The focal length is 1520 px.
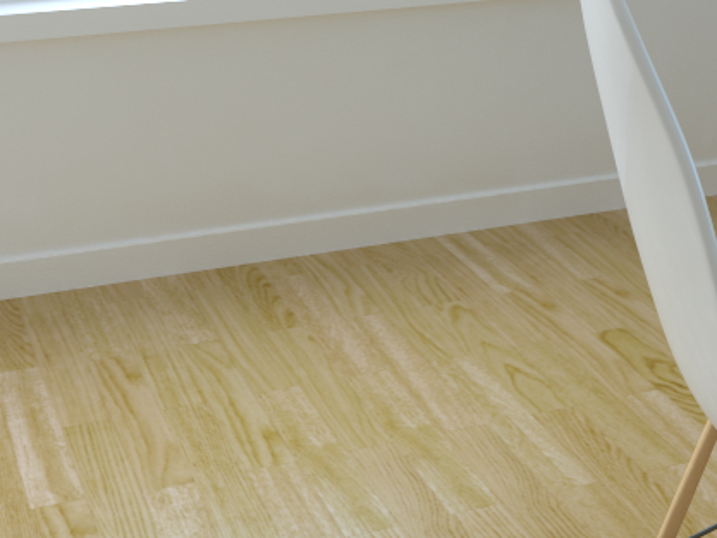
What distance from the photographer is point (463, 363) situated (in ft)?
8.50

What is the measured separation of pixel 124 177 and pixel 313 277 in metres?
0.41

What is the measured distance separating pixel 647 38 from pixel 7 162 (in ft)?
4.36

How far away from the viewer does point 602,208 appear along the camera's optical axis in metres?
3.26

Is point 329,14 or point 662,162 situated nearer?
point 662,162

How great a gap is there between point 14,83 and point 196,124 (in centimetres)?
35

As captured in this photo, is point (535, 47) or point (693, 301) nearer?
point (693, 301)

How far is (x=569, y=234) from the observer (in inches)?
124

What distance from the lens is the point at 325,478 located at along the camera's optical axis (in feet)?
7.38

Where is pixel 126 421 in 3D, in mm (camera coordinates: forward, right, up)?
(2426, -357, -232)

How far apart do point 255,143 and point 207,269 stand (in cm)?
26

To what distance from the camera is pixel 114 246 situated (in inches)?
115

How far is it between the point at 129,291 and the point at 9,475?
68 centimetres

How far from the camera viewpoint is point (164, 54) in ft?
9.27

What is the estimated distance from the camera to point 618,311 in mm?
2770

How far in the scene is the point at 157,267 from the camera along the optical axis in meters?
2.96

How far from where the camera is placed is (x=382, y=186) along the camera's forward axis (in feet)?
10.1

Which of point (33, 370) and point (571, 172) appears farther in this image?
point (571, 172)

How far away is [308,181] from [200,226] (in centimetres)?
23

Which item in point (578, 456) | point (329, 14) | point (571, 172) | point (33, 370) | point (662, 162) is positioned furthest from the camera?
point (571, 172)

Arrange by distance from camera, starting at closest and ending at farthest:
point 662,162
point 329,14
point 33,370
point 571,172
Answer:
point 662,162 < point 33,370 < point 329,14 < point 571,172

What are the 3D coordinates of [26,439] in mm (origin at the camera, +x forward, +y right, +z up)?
(2382, -500, -252)

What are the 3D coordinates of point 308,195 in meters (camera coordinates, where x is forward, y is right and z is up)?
(3.02, -0.10, 0.15)
